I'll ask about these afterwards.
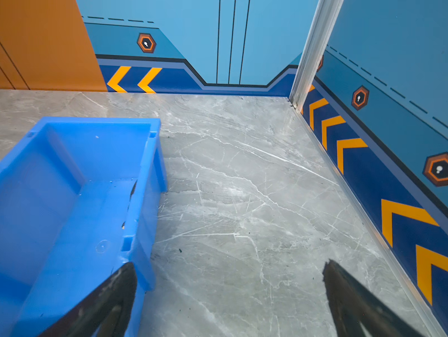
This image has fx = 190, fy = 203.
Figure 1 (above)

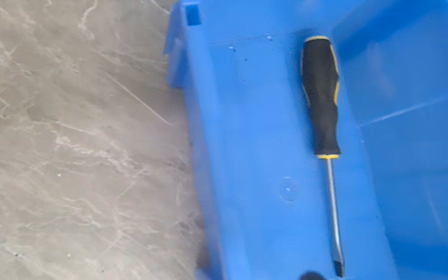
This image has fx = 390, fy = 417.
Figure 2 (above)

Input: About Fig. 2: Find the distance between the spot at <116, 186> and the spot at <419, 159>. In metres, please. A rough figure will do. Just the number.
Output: 0.20
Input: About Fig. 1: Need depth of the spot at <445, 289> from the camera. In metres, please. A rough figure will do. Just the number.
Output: 0.26
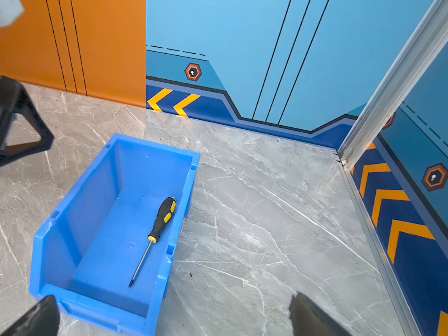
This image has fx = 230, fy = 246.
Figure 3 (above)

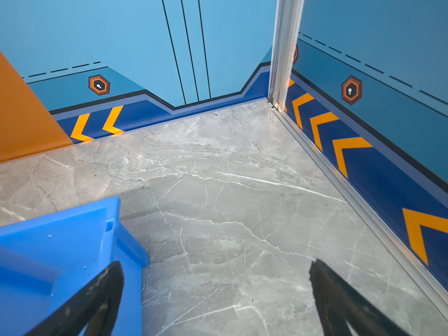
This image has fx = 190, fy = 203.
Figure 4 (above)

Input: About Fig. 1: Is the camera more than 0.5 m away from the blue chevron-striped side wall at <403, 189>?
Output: No.
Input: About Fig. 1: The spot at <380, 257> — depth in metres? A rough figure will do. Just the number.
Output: 0.27
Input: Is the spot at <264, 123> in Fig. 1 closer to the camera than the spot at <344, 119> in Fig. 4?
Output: No.
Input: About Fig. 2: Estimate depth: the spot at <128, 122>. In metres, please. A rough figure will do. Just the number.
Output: 0.29
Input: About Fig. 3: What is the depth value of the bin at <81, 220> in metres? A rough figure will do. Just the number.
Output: 0.29
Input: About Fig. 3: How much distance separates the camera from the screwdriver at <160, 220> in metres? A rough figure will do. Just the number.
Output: 0.38
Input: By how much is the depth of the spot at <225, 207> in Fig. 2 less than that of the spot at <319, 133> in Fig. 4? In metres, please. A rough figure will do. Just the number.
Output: 0.26
